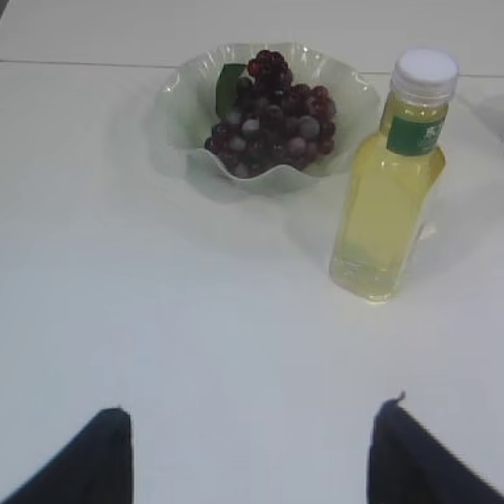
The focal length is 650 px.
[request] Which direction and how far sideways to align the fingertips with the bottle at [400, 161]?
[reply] 10.6 cm right
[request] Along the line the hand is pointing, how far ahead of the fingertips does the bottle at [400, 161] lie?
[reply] approx. 33.9 cm
